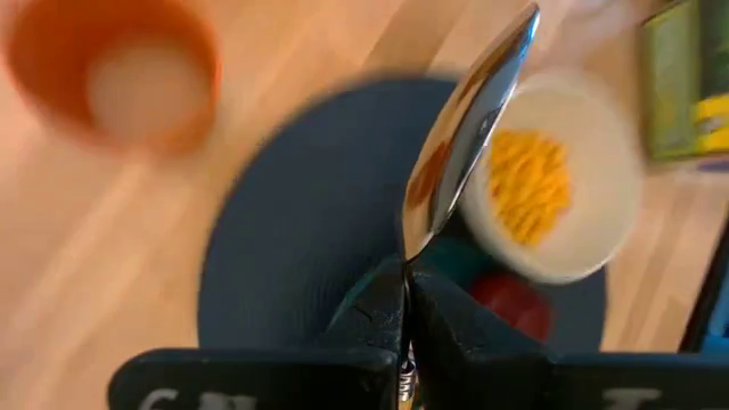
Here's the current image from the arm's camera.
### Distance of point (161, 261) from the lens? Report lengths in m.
0.251 m.

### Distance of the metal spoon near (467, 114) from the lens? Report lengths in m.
0.092 m.

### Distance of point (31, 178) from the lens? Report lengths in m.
0.228 m.

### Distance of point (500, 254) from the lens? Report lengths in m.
0.272 m.

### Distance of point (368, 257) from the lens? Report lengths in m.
0.296 m.

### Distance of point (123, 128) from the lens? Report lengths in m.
0.229 m.

